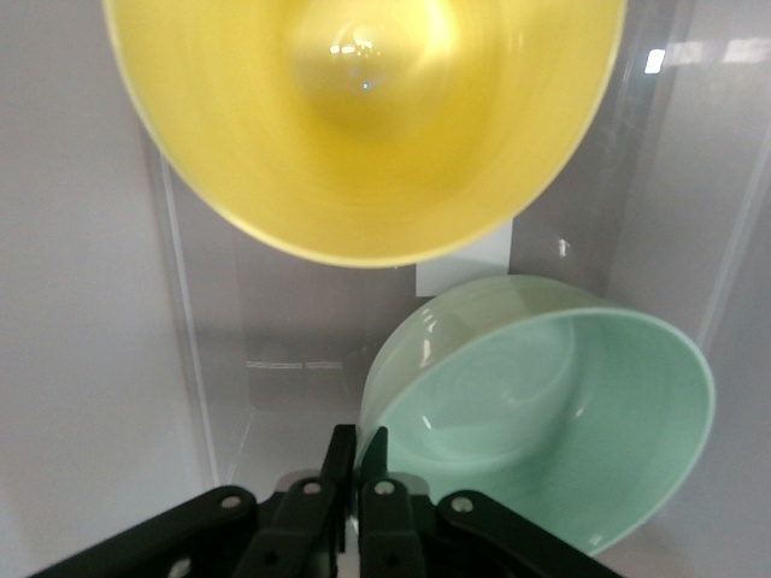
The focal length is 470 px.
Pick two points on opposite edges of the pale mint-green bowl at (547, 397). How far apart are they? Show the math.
Actual size ≈ 11.2 cm
Opposite edges: (380, 351), (696, 460)
Size in pixels = √((696 - 380)² + (460 - 351)²) = 334 px
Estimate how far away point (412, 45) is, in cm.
14.2
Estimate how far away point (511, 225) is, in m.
0.170
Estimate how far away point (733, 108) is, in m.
0.156
